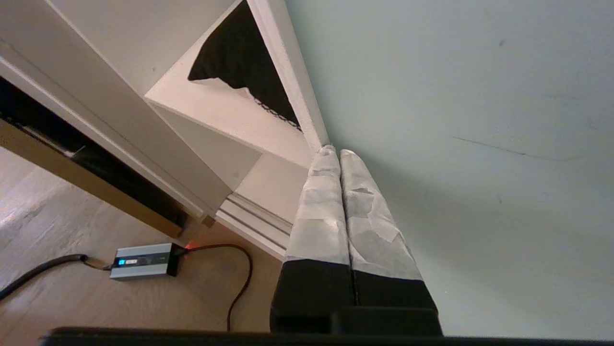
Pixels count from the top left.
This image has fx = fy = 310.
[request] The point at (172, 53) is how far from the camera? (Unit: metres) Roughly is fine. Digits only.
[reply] 0.66
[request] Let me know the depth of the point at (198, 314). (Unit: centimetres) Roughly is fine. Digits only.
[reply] 94
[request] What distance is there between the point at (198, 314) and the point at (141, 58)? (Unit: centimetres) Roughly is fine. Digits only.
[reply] 74
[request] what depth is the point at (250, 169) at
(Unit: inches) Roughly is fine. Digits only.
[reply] 42
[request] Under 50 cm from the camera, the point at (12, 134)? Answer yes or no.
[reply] no
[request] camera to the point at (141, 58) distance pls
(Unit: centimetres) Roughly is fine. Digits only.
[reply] 61
